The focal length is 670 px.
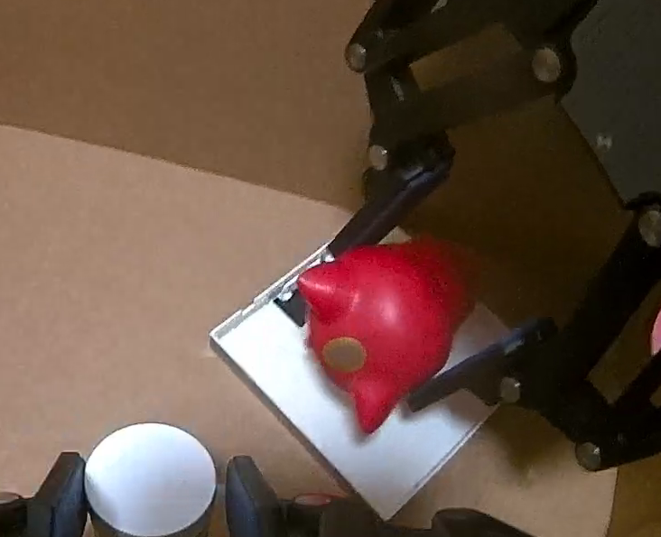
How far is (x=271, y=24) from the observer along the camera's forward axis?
209mm

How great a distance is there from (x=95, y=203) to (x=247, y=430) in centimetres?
11.4

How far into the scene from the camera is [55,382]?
21.9 cm

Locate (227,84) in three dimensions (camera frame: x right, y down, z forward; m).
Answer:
(-0.035, -0.066, 0.235)

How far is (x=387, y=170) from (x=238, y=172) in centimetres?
9.9

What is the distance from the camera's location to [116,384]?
8.75 inches

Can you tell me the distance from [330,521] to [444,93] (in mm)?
109

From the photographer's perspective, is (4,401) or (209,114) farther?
(209,114)

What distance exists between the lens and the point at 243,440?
21.9cm

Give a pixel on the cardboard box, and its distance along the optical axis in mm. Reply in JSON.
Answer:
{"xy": [32, 32], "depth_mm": 230}

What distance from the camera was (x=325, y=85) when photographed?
0.226m

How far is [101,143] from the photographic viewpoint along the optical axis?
0.275m

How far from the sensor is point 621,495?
0.723ft

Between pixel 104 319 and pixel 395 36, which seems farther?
pixel 104 319

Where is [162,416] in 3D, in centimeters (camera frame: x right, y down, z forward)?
(-5.6, 5.0, 21.9)

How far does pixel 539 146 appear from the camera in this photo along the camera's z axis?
0.721 ft

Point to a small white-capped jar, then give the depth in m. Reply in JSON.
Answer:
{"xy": [150, 476], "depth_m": 0.136}

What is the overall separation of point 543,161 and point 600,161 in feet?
0.292

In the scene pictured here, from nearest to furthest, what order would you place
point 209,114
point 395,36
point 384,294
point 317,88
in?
1. point 395,36
2. point 384,294
3. point 317,88
4. point 209,114
